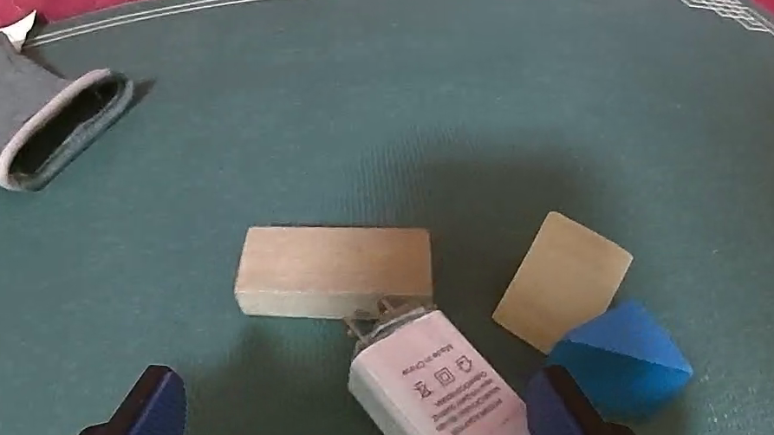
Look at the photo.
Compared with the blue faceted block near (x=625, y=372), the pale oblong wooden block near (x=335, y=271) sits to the left in the photo.
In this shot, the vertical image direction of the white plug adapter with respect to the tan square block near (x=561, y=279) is down.
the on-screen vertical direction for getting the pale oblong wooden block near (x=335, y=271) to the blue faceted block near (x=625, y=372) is down
